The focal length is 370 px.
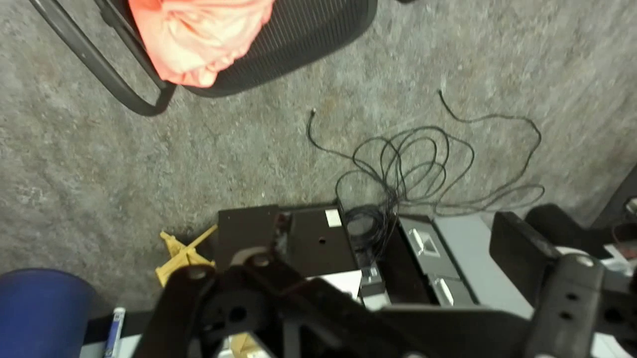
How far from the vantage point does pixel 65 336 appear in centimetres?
180.2

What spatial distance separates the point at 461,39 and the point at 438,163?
0.599 meters

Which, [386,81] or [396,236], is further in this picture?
[396,236]

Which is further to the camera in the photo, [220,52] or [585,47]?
[585,47]

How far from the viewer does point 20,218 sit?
5.417 ft

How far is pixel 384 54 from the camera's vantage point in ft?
4.535

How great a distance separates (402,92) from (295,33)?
75.4 cm

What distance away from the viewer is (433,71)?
1460 mm

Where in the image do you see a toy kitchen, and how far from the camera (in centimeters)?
(298, 238), 167.0 centimeters

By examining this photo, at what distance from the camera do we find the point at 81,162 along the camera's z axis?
4.962 feet

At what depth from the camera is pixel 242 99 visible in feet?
4.654

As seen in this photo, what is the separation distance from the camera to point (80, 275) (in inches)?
77.12

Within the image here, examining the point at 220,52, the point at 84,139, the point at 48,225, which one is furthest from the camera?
the point at 48,225

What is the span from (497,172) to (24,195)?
2218 mm

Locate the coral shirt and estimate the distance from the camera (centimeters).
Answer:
[204,40], 69.9 centimeters

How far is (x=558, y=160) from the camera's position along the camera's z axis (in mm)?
1904

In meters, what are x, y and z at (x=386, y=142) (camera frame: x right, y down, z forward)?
(0.304, -0.168, 1.652)

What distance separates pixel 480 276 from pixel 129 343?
194.9cm

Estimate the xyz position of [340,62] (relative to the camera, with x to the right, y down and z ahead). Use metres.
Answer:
(0.078, -0.443, 1.378)
